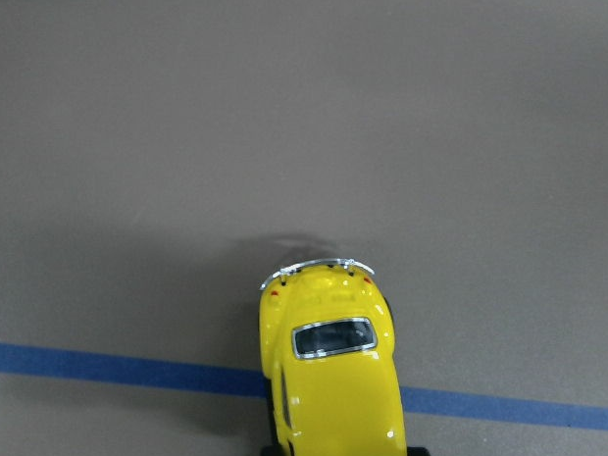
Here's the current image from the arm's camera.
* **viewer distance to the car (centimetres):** 13.3
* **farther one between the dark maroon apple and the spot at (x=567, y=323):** not in frame
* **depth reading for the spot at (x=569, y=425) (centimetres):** 19.7
